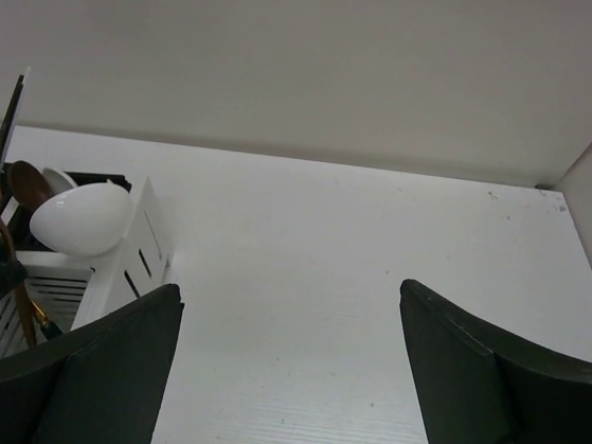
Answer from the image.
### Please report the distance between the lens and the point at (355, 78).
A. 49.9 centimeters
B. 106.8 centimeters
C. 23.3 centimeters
A

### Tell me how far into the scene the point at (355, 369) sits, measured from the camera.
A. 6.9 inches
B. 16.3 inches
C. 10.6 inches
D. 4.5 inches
B

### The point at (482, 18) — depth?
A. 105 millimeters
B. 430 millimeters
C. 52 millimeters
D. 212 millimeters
B

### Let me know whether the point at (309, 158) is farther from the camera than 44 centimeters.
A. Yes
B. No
A

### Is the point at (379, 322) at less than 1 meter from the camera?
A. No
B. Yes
B

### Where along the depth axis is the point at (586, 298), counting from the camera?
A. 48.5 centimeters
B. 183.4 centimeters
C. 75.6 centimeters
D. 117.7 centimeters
A

